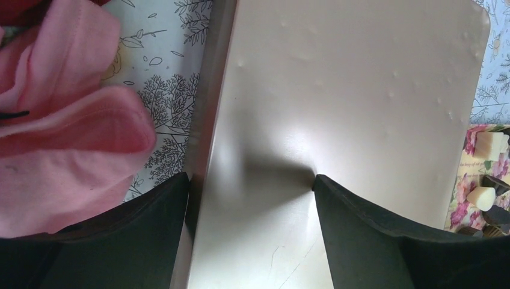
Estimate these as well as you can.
Prompt: What is the forward (approach-axis) distance from the jaw tips to the flower-patterned tray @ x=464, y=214? Report lengths in metres.
Response: roughly 0.068 meters

Prompt: Must the jaws be moved left so they line up with the flower-patterned tray? (yes/no)
Response: no

